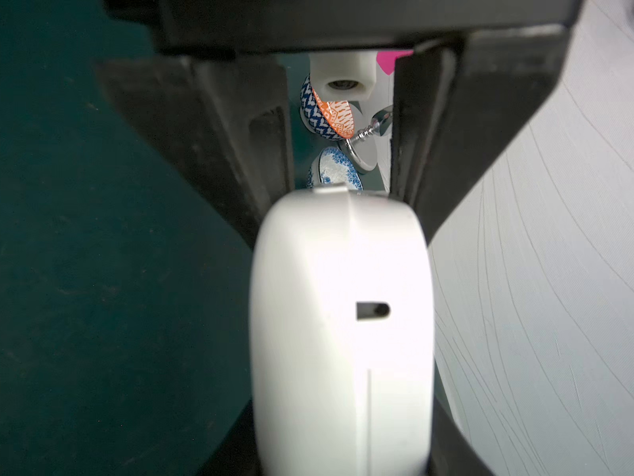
> How far apart, point to point, are pixel column 556, row 175 and pixel column 435, row 411 in inches?
The distance is about 24.6 inches.
> How far apart, point to point, are pixel column 501, row 250 and pixel column 300, row 391 in inches?
The distance is about 25.2 inches.
> How far apart, point to point, are pixel column 557, row 238 and pixel column 65, row 215 in inches?
The distance is about 28.1 inches.
> farther from camera: pixel column 556, row 175 than pixel column 65, row 215? (Y/N)
Y.
> How far off is pixel column 501, row 250 from whoever took this picture in inches?
I'd estimate 21.6 inches.
> For this photo, is pixel column 557, row 238 or pixel column 300, row 391 closer to the camera?
Pixel column 300, row 391, I think.
> camera distance: pixel column 41, row 463 less than pixel column 435, row 411? (Y/N)
N.
